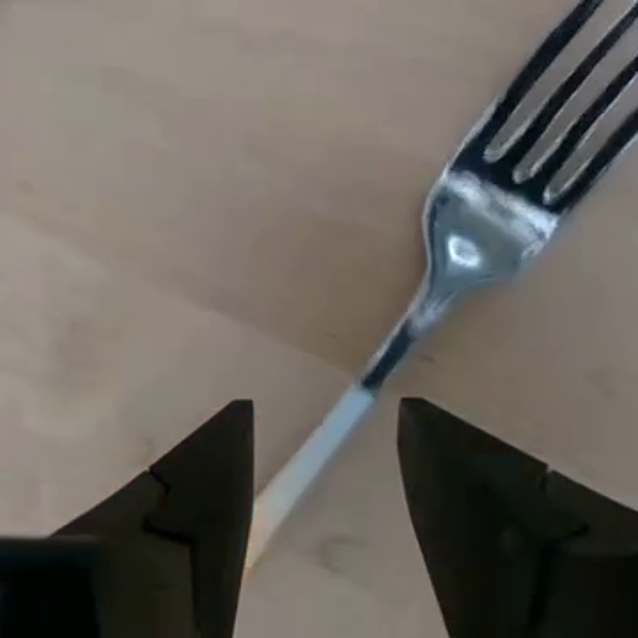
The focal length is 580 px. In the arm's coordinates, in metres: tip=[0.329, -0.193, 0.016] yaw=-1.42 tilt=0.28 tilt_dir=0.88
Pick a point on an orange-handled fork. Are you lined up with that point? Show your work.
Orange-handled fork: at (477, 224)
Where the gripper would land: (332, 391)
Error right in the image ≈ 0.029 m
Error up in the image ≈ 0.037 m
Image right, in the arm's axes = (cos(yaw), sin(yaw)) = (cos(-1.42), sin(-1.42)) = (0.150, -0.989)
Image up, in the arm's axes = (-sin(yaw), cos(yaw)) = (0.989, 0.150)
Move = error right * image right + error up * image up = 0.029 * (0.150, -0.989) + 0.037 * (0.989, 0.150) = (0.041, -0.023) m
Goal = tip + move = (0.329, -0.193) + (0.041, -0.023) = (0.370, -0.216) m
Length of the move = sqrt(0.041^2 + (-0.023)^2) = 0.047 m
Lined up (within 0.02 m)? 0.047 >= 0.02, so no
